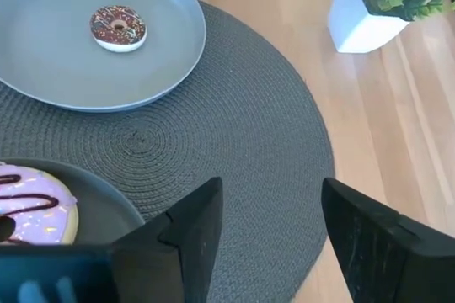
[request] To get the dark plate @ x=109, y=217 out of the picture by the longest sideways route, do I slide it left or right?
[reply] Right.
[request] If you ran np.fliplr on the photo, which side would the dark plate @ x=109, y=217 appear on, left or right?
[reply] Right.
